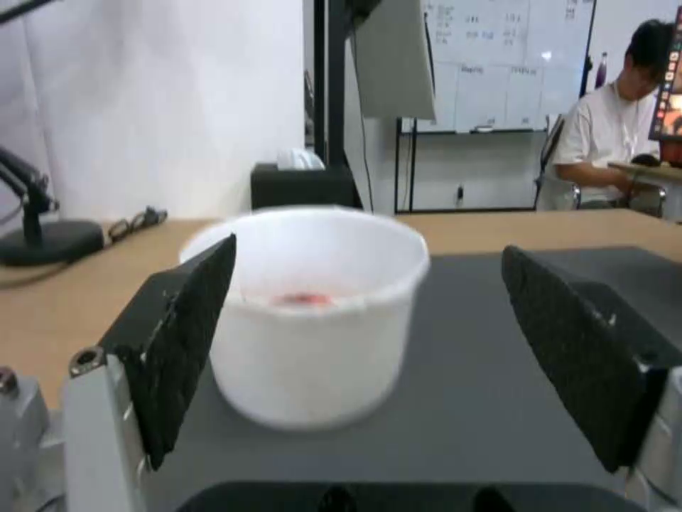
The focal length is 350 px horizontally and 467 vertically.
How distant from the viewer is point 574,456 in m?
0.27

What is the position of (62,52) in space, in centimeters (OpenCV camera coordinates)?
(-56.4, -31.1, 69.6)

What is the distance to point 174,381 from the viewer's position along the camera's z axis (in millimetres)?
88

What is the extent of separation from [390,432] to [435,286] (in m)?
0.26

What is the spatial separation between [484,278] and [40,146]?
34.46 inches

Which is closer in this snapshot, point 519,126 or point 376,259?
point 376,259

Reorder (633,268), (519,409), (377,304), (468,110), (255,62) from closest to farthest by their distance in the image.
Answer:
(377,304)
(519,409)
(633,268)
(255,62)
(468,110)

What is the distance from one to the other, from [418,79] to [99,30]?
1428 millimetres

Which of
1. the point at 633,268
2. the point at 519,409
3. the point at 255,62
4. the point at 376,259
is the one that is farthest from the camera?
the point at 255,62

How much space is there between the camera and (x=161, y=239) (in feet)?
2.22

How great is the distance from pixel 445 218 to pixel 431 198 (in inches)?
99.58

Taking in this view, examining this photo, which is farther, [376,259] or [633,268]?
[633,268]

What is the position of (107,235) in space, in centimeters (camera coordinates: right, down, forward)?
(-46.0, -3.2, 68.1)

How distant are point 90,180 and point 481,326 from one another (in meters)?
0.82

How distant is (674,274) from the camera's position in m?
0.56

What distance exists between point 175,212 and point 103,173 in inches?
6.28

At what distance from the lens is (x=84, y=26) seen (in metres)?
0.69

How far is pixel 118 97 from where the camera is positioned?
729 millimetres

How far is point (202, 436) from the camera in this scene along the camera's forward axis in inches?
10.92

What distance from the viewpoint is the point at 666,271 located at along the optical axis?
0.58m

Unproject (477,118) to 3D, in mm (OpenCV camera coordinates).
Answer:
(1179, -893, 2967)

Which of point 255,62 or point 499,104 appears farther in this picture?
point 499,104

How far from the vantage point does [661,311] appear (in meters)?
0.46
